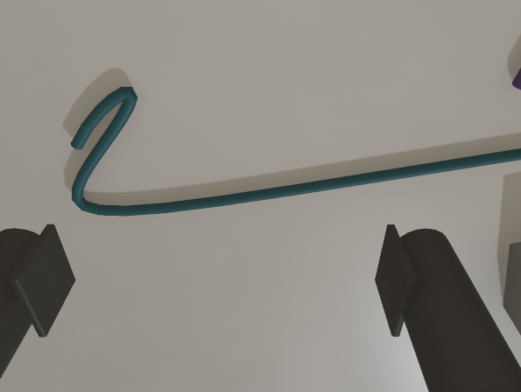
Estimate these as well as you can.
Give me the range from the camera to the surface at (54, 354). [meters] Estimated at 0.28 meters.
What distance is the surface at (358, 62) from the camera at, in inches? 7 inches or so.
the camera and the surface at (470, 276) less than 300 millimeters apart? Yes
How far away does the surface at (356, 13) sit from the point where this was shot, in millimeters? Looks like 155 millimeters.
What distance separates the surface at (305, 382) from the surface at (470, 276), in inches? The distance is about 6 inches.
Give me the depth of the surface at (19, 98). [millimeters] Maybe 177 millimeters.
